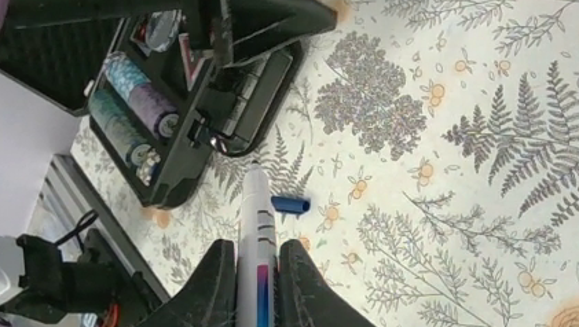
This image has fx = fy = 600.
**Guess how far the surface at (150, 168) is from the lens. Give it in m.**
0.618 m

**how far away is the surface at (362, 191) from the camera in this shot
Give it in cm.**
48.5 cm

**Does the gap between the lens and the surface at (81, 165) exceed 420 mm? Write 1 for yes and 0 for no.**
1

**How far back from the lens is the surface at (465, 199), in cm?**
41.9 cm

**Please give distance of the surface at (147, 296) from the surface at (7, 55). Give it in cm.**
36.7 cm

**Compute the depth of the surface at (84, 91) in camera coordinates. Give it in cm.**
77.0 cm

